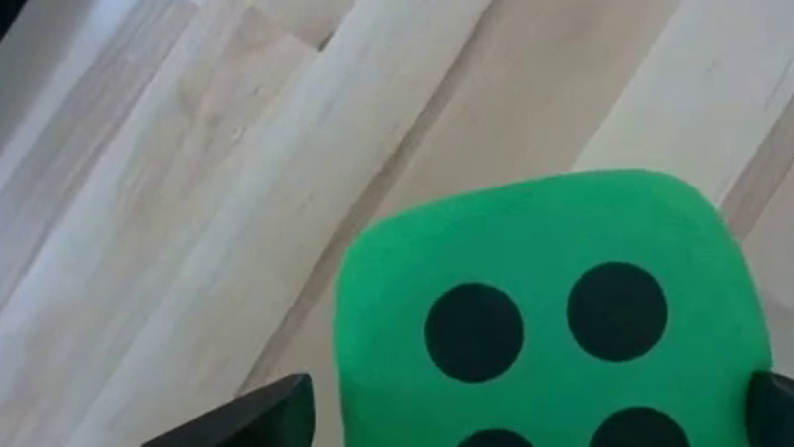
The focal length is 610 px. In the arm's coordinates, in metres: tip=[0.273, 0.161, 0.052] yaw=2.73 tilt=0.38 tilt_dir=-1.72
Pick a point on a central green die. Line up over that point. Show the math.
Central green die: at (553, 350)
Going straight down, the gripper lands at: (534, 394)
Offset right in the picture ≈ 0.003 m
Offset up in the picture ≈ 0.008 m
Picture right, in the arm's axes = (cos(yaw), sin(yaw)) = (cos(2.73), sin(2.73)) = (-0.916, 0.400)
Picture up, in the arm's axes = (-sin(yaw), cos(yaw)) = (-0.400, -0.916)
Move = offset right · picture right + offset up · picture up = 0.003 · (-0.916, 0.400) + 0.008 · (-0.400, -0.916) = (-0.006, -0.006) m
Target = tip + move = (0.273, 0.161) + (-0.006, -0.006) = (0.267, 0.155) m
Length of the move = √((-0.006)² + (-0.006)²) = 0.008 m
Already lined up (within 0.02 m)? 0.008 < 0.02, so yes
